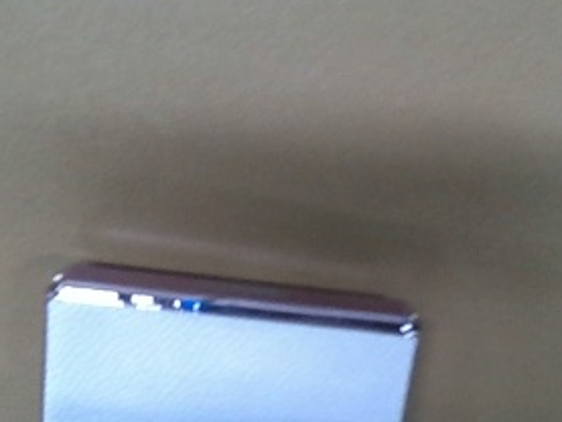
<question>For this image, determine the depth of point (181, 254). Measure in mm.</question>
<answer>168 mm</answer>
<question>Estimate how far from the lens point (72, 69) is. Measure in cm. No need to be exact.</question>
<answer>16 cm</answer>
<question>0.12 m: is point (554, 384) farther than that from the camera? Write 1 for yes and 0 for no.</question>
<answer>1</answer>
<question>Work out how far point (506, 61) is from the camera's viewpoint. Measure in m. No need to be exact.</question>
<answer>0.16 m</answer>
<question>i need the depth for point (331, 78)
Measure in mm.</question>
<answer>158 mm</answer>
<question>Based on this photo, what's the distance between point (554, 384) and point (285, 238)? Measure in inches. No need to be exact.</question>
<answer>3 in</answer>
